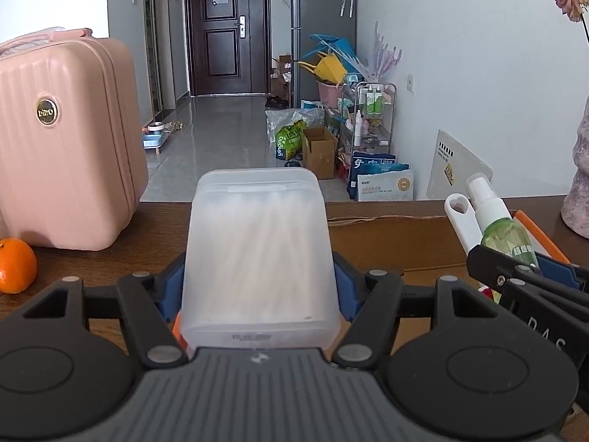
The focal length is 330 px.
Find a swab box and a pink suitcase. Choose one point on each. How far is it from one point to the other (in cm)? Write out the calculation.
Swab box: pixel (258, 249), depth ≈ 12.0 cm
Pink suitcase: pixel (32, 145), depth ≈ 26.9 cm
Difference across the image ≈ 23.8 cm
Depth difference = 26.9 − 12.0 = 14.9 cm
Straight-line distance = √(difference across the image² + depth difference²) = √(23.8² + 14.9²) = 28.1 cm
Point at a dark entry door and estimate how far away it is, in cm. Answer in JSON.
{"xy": [225, 23], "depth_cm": 413.2}
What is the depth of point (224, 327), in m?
0.099
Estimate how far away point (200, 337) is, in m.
0.100
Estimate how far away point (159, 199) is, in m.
2.009
